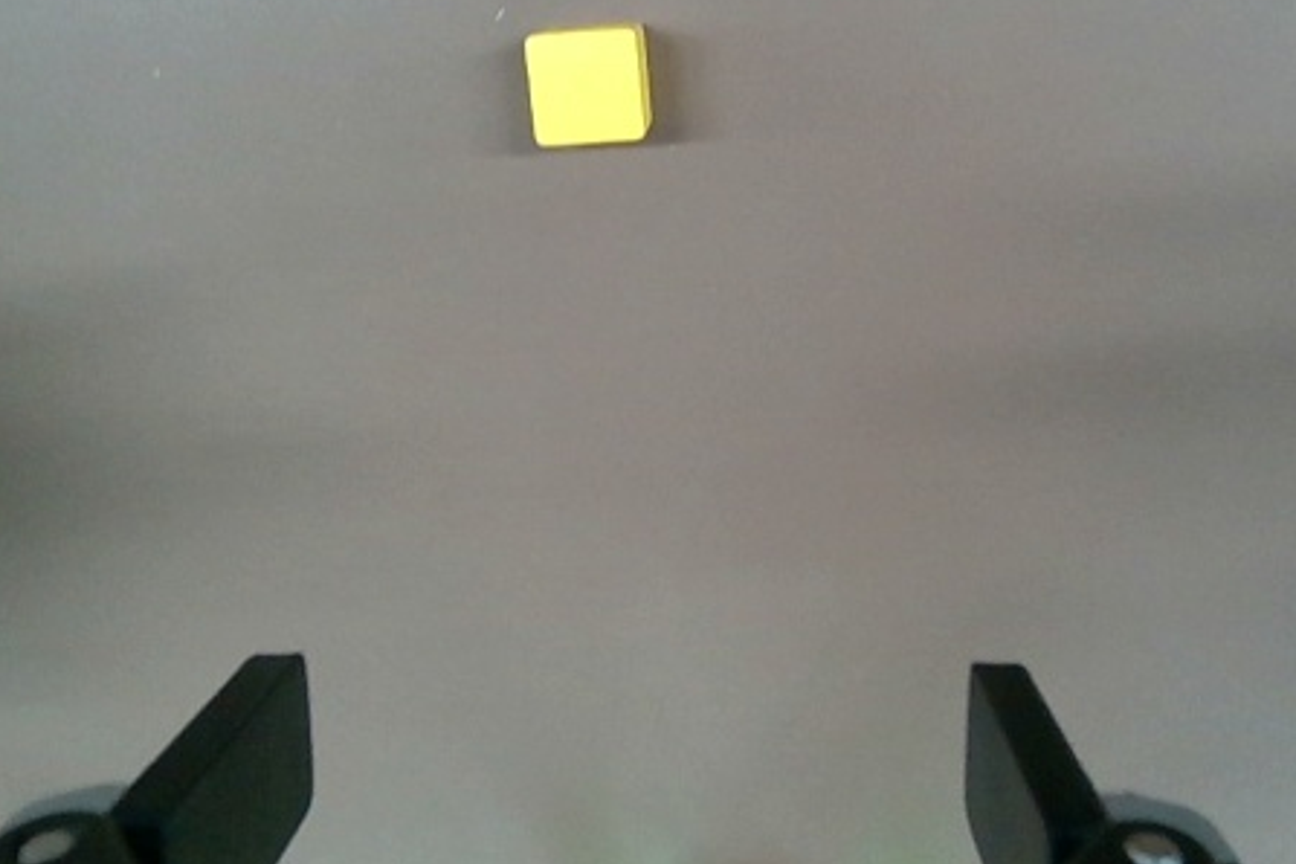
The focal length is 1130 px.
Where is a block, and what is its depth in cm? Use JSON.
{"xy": [590, 85], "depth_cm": 50.0}
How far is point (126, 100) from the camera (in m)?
0.553
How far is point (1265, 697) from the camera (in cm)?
63.6
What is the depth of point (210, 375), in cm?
59.2
